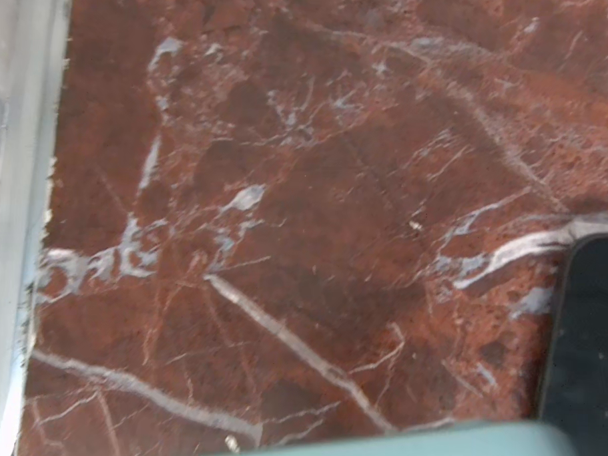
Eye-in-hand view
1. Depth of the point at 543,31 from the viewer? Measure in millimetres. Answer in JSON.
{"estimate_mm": 148}
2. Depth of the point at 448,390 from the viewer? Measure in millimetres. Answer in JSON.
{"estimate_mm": 152}
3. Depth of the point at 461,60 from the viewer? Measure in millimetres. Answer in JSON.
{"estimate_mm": 154}
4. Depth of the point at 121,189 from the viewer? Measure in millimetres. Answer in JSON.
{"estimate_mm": 186}
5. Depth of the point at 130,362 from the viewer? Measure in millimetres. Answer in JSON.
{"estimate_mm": 184}
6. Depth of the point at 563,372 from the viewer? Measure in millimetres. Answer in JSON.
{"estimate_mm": 137}
